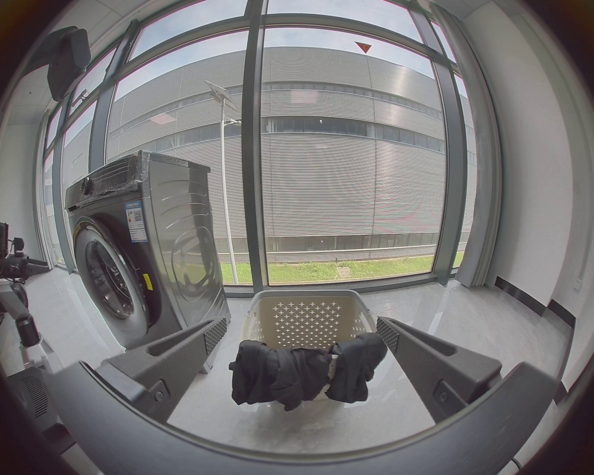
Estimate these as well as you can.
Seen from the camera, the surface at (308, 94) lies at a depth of 77 centimeters.
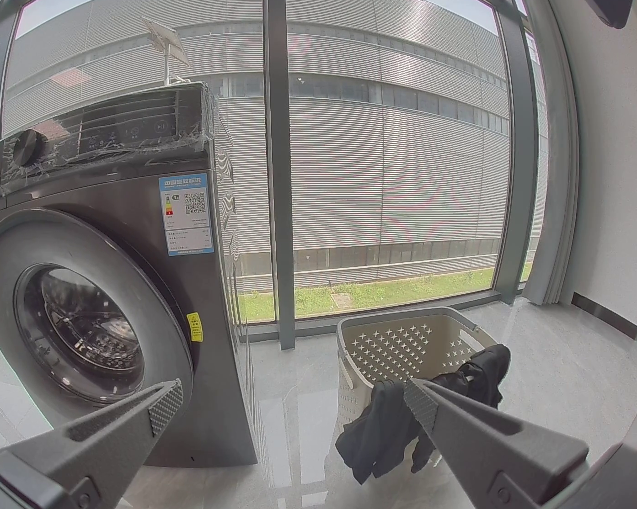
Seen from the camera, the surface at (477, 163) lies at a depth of 119 centimeters.
